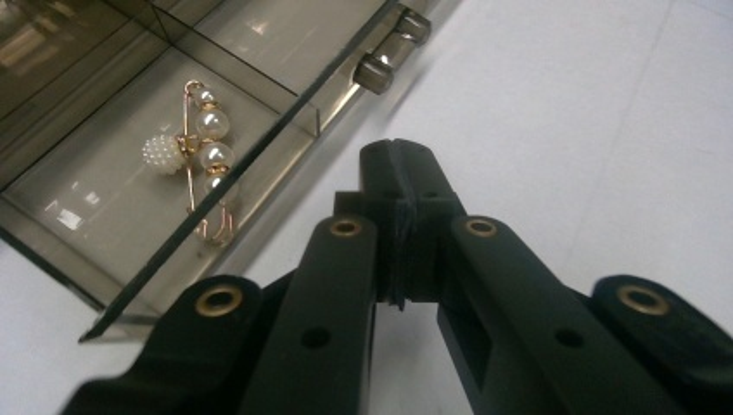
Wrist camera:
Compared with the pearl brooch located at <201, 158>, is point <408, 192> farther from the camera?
No

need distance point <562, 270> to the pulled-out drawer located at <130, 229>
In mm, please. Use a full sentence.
distance from point <562, 270> to the pulled-out drawer located at <130, 229> is roughly 136 mm

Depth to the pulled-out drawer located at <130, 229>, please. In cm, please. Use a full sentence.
In this image, the depth of the pulled-out drawer located at <130, 229> is roughly 11.4 cm.

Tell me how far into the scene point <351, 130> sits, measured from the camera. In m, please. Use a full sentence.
Measured from the camera, point <351, 130> is 0.131 m away.

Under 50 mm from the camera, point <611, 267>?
No

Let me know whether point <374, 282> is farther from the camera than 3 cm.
Yes

